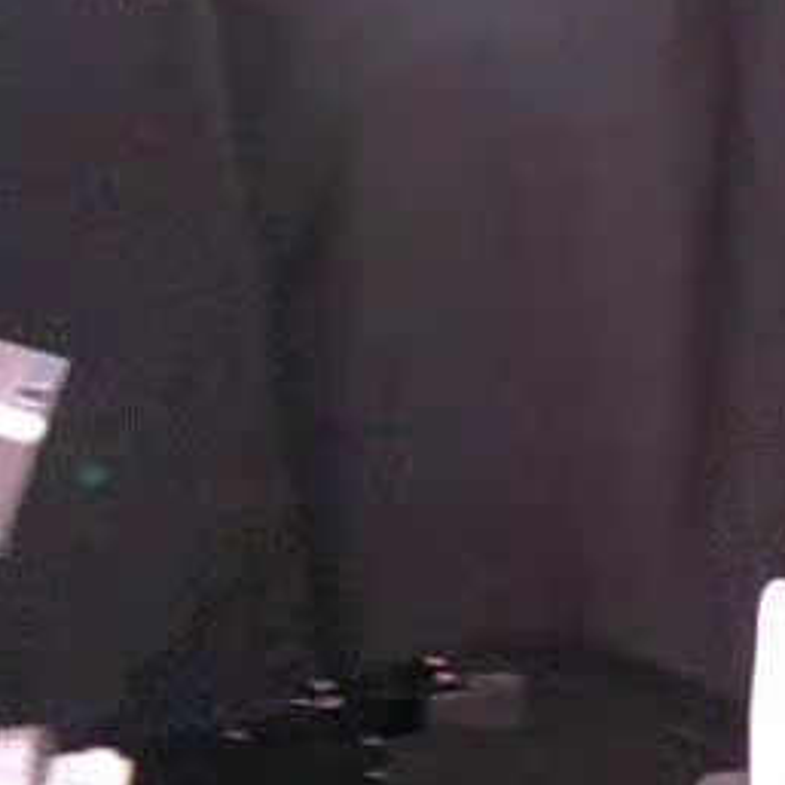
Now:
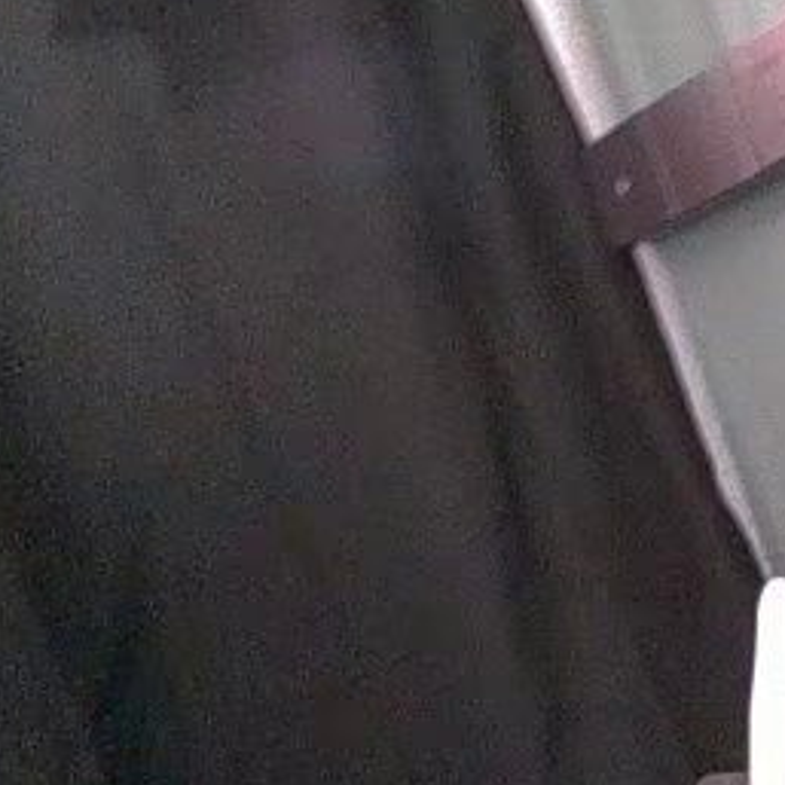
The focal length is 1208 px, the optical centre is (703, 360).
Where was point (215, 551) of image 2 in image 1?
[421, 171]
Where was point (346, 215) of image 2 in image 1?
out of view
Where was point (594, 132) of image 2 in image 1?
out of view
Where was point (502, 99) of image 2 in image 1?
out of view
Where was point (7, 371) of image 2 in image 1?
out of view
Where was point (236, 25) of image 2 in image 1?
out of view
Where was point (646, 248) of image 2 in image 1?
out of view
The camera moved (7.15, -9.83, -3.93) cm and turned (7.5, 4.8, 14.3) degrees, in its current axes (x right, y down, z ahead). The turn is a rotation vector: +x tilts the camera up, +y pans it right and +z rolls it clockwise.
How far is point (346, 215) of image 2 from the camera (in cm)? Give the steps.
In image 1: out of view, so can't triangulate
Depth ≈ 90.9 cm
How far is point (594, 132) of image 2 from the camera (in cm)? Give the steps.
In image 1: out of view, so can't triangulate
Depth ≈ 96.6 cm
